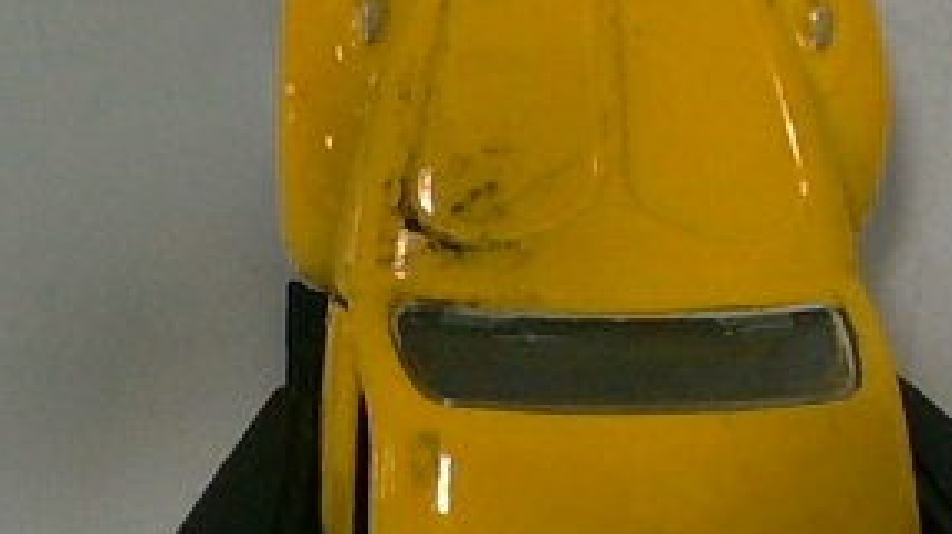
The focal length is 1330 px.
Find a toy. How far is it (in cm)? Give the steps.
Pixel: (615, 399)
Edges: (323, 396), (896, 388)
Size in the image = √((896 − 323)² + (396 − 388)²) = 573 px
Real size ≈ 3.6 cm
Distance = focal length × real size / size in the image = 1330 × 3.6 / 573 = 8.4 cm
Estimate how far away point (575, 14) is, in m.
0.092
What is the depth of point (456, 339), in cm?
8.2
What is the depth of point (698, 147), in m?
0.089
